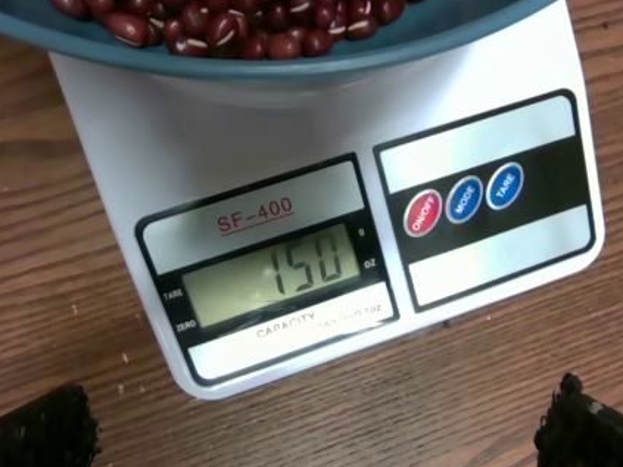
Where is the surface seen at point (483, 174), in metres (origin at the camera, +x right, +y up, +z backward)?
(0.055, 0.019, -0.150)

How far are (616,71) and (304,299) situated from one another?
143mm

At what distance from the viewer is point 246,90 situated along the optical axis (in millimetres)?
137

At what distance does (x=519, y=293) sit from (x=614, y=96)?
82mm

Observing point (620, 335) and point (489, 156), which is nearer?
point (489, 156)

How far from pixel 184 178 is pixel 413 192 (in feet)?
0.224

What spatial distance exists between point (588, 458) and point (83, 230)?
150 millimetres

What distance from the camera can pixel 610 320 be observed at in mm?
179

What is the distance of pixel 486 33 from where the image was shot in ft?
0.205

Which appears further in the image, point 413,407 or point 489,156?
point 413,407

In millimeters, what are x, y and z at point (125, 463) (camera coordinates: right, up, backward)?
(-63, -79, -163)

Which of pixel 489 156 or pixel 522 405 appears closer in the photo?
pixel 489 156

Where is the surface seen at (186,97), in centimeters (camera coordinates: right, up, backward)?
(-3.5, 3.8, -13.6)

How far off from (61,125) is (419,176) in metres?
0.114

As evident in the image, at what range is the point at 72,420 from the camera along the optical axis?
0.294 ft

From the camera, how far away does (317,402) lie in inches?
6.66

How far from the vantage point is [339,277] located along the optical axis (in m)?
0.150

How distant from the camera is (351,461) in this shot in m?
0.172

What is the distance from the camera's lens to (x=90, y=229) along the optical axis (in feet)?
0.517

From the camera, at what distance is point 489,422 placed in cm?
17.7
